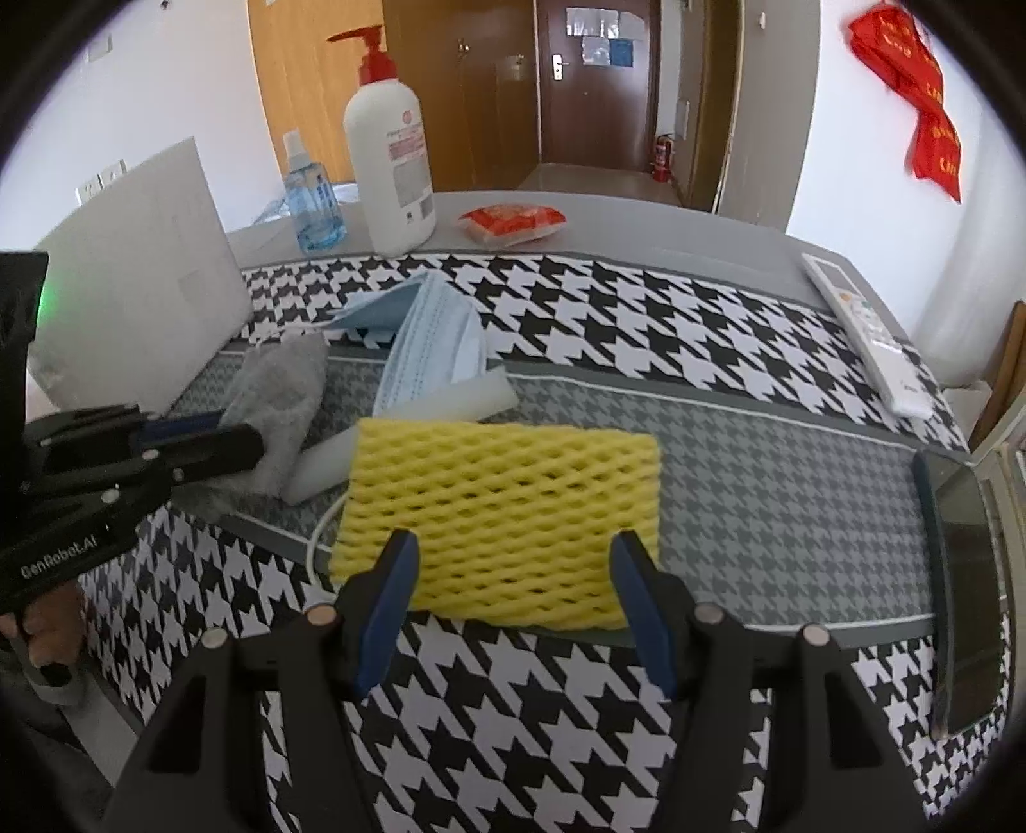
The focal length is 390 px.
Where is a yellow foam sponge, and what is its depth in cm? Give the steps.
Location: (514, 513)
Edge pixels: (489, 621), (502, 424)
Size in the image = sqrt((502 - 489)^2 + (621 - 424)^2) = 197 px
Physical size ≈ 6.7 cm
Distance = focal length * physical size / size in the image = 390 * 6.7 / 197 = 13.3 cm
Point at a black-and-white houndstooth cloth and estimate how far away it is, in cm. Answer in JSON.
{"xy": [635, 322], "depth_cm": 21.4}
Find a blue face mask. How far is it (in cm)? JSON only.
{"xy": [440, 348], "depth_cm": 17.5}
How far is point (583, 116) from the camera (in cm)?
256.2
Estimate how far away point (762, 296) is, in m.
0.23
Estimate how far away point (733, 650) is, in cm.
6.1
